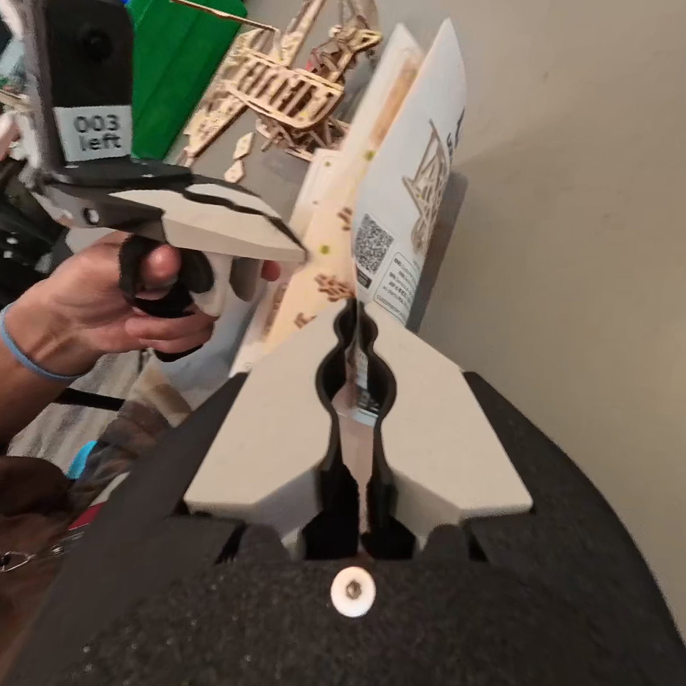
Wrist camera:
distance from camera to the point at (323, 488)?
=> 7.2 cm
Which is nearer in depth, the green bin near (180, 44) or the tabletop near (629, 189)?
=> The tabletop
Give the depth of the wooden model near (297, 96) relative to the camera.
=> 26.5 cm
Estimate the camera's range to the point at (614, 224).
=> 15.4 cm
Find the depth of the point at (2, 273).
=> 131.7 cm
